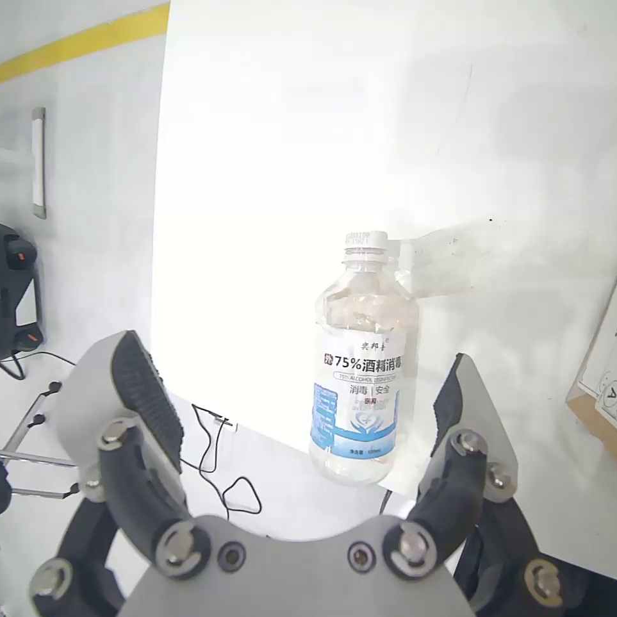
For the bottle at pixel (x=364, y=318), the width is 62 mm.
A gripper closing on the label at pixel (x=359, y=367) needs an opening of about 59 mm.
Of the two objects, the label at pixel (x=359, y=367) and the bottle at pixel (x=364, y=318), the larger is the bottle.
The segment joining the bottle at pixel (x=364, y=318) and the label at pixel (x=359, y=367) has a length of 32 mm.
